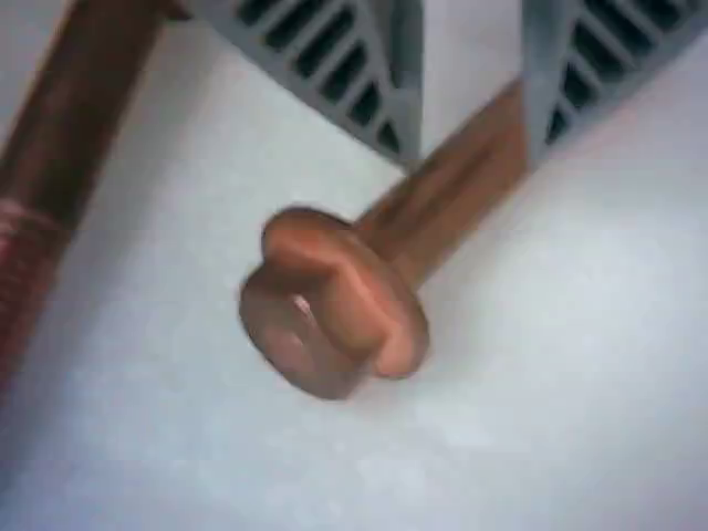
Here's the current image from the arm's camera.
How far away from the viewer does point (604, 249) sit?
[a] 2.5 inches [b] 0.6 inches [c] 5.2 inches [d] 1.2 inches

[c]

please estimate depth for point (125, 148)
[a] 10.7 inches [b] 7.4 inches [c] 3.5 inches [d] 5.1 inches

[d]

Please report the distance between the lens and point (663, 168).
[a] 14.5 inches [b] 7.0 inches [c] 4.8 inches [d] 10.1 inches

[c]

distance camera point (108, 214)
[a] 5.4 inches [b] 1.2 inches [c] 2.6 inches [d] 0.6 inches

[a]

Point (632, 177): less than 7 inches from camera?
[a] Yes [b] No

[a]

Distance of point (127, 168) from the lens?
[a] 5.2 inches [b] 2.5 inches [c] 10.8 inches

[a]

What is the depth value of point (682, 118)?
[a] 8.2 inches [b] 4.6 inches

[b]

